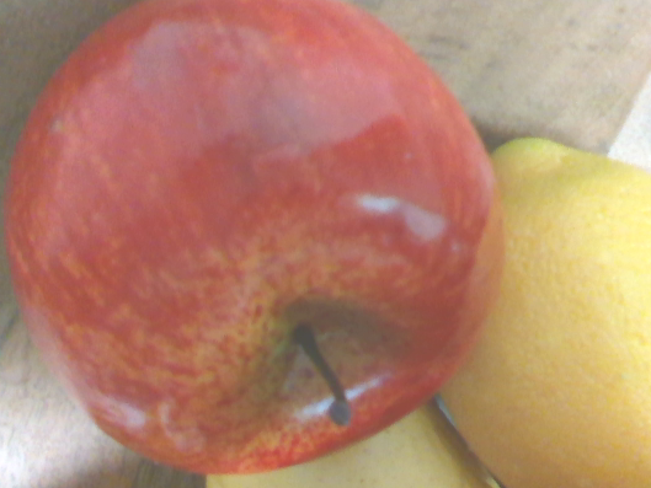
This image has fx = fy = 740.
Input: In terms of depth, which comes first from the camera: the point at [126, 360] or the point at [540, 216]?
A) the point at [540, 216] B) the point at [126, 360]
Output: B
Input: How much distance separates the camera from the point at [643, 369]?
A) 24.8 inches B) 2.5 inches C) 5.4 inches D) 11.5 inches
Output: C
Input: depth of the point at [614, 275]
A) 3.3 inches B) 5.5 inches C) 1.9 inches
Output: B
